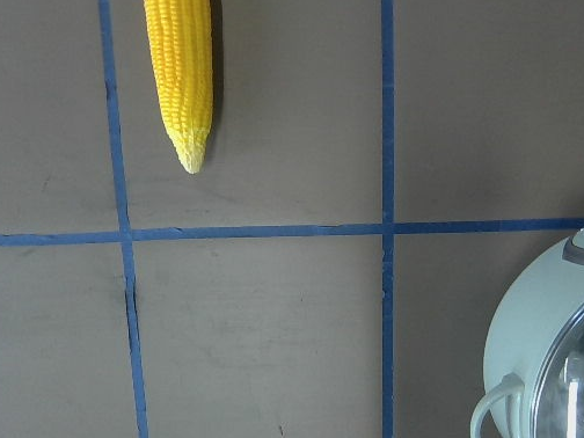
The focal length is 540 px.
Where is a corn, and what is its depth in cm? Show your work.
Location: (179, 19)
Opposite edges: (156, 85), (211, 83)
Size in the image = √((211 − 156)² + (85 − 83)²) = 55 px
Actual size ≈ 4.3 cm
Distance = focal length × actual size ÷ size in the image = 540 × 4.3 ÷ 55 = 42.2 cm
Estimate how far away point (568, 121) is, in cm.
44.9
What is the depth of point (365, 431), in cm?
51.3
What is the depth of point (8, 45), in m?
0.470
